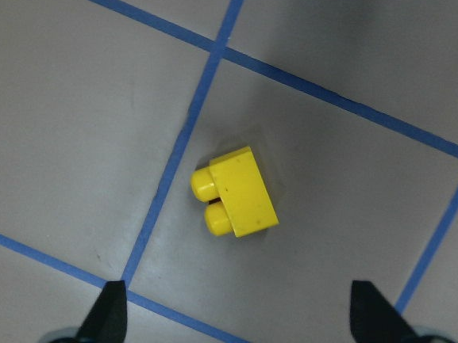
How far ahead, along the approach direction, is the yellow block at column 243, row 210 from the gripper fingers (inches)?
roughly 5.4 in
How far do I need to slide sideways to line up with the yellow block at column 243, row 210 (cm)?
1.1 cm to the right
